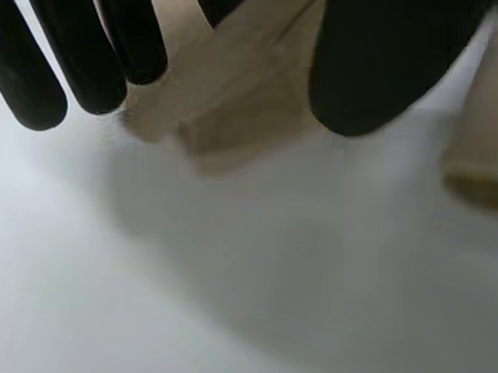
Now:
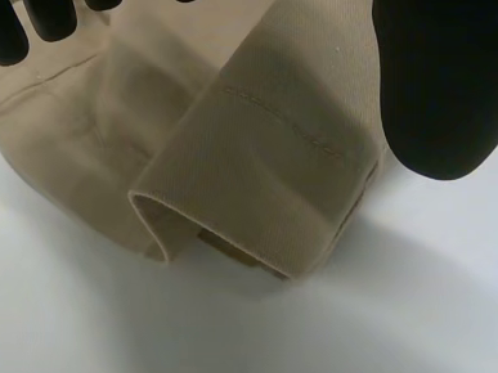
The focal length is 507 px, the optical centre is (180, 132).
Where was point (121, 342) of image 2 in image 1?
out of view
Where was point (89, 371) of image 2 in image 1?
out of view
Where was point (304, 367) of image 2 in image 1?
out of view
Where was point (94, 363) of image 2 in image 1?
out of view
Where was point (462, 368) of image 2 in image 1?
out of view
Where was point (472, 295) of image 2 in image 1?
out of view
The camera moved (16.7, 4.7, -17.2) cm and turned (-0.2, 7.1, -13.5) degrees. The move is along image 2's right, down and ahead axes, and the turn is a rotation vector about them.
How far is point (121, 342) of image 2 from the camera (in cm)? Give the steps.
Same point in image 1: out of view, so can't triangulate
Depth ≈ 16.0 cm
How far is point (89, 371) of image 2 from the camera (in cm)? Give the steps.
Same point in image 1: out of view, so can't triangulate
Depth ≈ 15.8 cm
